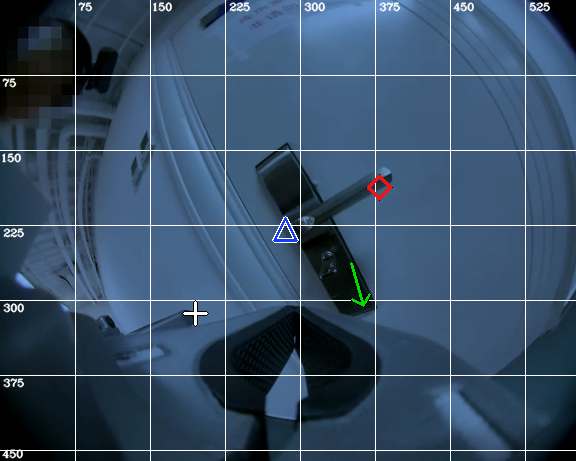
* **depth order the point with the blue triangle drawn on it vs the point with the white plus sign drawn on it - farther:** The point with the white plus sign drawn on it.
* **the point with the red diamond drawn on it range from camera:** 13.8 cm.
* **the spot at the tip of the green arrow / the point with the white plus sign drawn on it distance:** 49.6 cm.
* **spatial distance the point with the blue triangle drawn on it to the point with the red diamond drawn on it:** 15.8 cm.
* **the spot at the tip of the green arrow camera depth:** 23.2 cm.
